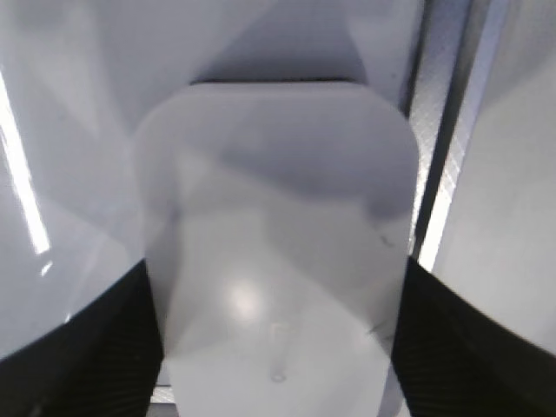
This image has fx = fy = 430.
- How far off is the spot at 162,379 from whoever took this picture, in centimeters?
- It's about 17.0 centimeters away.
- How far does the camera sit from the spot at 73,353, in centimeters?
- The depth is 7.3 centimeters.
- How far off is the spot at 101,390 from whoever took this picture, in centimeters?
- About 7.8 centimeters.
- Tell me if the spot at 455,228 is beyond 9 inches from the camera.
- no
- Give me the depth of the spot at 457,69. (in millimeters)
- Looks like 107 millimeters.
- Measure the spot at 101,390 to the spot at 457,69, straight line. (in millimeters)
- Around 106 millimeters.
